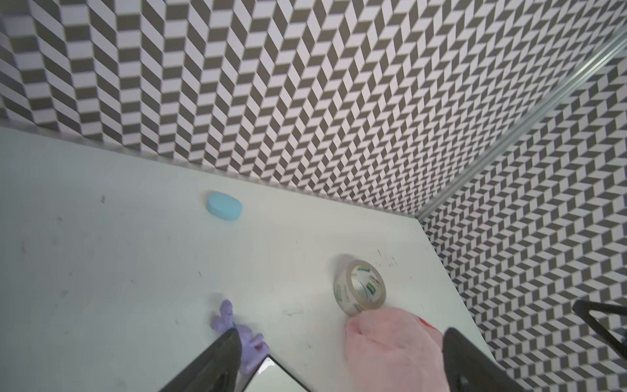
How far does the plastic bag at pixel column 395, row 360 sit from the gripper fingertips (centimetres)? Roughly is fine.
I'd put it at 28 cm.
Give me the range from the camera to the light blue blob at pixel column 223, row 206. [centimetres] Roughly is fine.
Estimated at 39 cm.
Gripper needs to go left or right to reach the light blue blob at pixel column 223, row 206?
I'm going with left.
